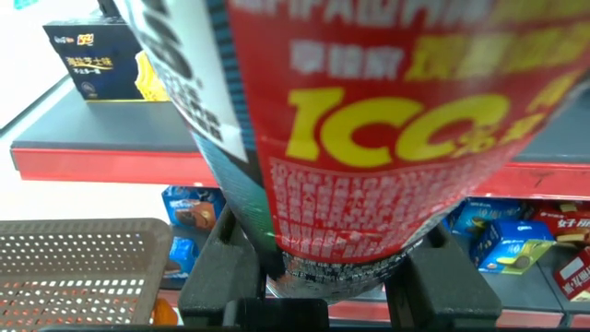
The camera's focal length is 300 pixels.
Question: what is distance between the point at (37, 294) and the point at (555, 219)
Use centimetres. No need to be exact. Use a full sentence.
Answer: As the crow flies, the point at (37, 294) to the point at (555, 219) is 85 cm.

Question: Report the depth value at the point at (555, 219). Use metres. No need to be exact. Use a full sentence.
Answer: The distance from the camera to the point at (555, 219) is 0.61 m.

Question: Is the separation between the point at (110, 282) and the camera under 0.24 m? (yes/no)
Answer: no

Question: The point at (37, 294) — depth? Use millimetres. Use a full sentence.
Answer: The point at (37, 294) is at a depth of 350 mm.

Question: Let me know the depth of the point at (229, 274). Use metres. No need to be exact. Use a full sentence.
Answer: The range from the camera to the point at (229, 274) is 0.07 m.

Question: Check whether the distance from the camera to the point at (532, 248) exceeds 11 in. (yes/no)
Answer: yes

